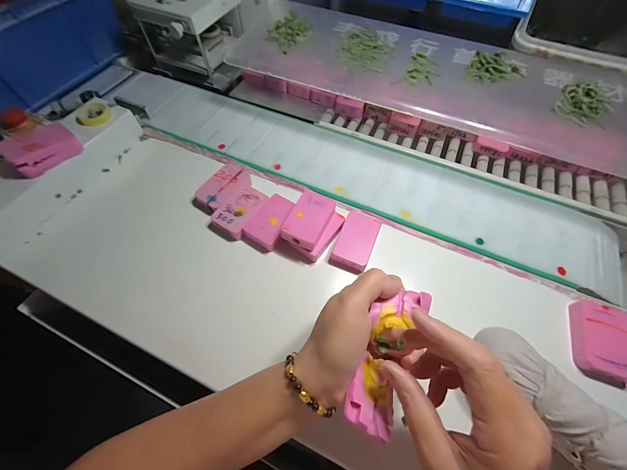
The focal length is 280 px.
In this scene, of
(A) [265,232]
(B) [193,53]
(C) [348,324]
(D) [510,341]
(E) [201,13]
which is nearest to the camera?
(C) [348,324]

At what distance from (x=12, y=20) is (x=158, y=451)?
0.597 meters

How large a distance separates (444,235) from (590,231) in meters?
0.188

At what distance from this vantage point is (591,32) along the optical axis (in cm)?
45.6

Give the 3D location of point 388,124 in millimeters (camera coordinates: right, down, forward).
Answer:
(121, -178, 443)

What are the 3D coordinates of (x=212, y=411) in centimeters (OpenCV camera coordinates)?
(-7.7, 13.4, 21.0)

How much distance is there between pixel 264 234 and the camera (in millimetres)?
332

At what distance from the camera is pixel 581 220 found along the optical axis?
0.357 meters

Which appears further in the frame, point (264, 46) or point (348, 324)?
point (264, 46)

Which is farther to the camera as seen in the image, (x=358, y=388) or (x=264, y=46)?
(x=264, y=46)

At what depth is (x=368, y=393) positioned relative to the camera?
0.207 metres

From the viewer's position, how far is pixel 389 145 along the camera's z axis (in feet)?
1.399

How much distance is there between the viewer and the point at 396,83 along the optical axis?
355mm

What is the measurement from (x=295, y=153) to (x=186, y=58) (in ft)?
0.946

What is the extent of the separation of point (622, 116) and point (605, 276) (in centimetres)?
19.0

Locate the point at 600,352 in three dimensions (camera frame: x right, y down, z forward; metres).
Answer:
(0.284, 0.116, 0.273)

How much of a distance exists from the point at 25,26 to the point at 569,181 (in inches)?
32.92

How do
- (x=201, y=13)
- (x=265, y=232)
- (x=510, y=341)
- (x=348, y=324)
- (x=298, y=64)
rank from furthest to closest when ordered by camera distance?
1. (x=201, y=13)
2. (x=298, y=64)
3. (x=265, y=232)
4. (x=510, y=341)
5. (x=348, y=324)

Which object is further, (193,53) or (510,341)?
(193,53)

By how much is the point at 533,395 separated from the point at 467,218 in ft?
0.672

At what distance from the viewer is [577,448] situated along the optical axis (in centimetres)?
21.5

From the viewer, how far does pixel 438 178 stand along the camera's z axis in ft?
1.269

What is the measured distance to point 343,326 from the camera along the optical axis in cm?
19.7
